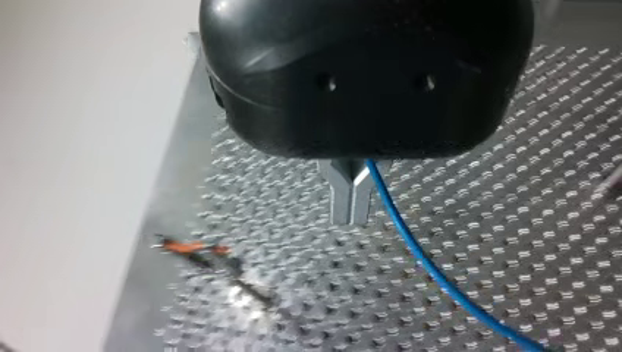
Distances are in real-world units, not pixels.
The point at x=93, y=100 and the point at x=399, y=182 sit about 36.1 centimeters from each other.
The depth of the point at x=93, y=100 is 51.4 centimeters.
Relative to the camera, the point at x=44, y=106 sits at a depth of 52.1 centimeters.
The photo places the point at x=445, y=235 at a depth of 38.4 centimeters.
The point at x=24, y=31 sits 57.8 centimeters from the camera.
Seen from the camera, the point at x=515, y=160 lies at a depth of 40.3 centimeters.
